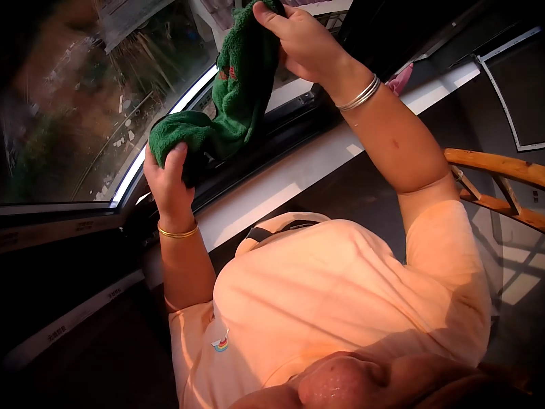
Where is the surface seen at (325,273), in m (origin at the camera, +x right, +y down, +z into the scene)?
(0.062, 0.080, 0.229)

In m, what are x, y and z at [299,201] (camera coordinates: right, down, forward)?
(0.305, -0.030, 2.361)

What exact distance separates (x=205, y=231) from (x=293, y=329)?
366 millimetres

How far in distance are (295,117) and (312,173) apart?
0.491 ft

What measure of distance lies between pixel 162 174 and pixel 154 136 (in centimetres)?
4.9

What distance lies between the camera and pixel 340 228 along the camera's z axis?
0.878ft

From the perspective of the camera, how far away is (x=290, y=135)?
45.9 cm

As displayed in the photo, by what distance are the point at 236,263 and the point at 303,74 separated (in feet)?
0.879

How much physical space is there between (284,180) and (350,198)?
198.3 centimetres

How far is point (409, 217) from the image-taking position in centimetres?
25.5

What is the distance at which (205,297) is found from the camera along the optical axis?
315 mm

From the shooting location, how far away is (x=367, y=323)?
0.531ft

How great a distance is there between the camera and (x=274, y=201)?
1.676 feet

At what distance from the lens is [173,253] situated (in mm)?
285

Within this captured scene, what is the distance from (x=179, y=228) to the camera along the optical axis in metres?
0.267

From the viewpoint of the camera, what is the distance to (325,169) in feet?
1.706

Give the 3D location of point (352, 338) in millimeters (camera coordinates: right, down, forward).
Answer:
(74, 124, 155)

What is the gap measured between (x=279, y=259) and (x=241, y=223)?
10.23 inches
